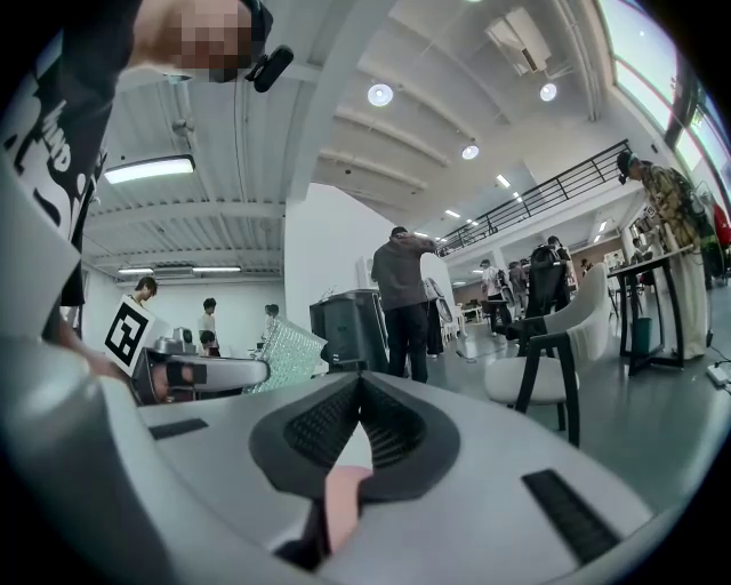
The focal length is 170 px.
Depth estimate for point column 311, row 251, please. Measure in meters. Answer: 2.21
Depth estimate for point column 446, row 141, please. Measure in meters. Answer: 4.10
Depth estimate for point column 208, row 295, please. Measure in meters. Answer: 3.30
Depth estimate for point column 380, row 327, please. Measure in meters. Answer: 1.55
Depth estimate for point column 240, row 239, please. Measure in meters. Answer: 3.03
